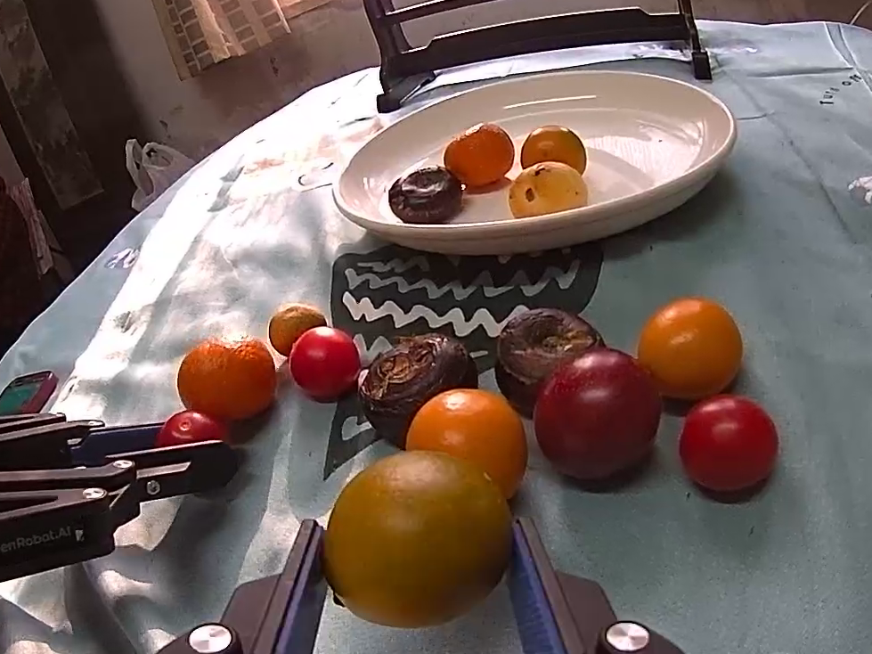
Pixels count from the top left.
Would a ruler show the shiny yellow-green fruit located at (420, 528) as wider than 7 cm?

no

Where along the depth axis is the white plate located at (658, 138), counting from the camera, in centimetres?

It's about 31.3 cm away.

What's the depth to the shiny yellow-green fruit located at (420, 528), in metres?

Roughly 0.101 m.

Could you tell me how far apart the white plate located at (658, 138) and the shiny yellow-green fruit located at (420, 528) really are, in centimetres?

It's about 33.0 cm.

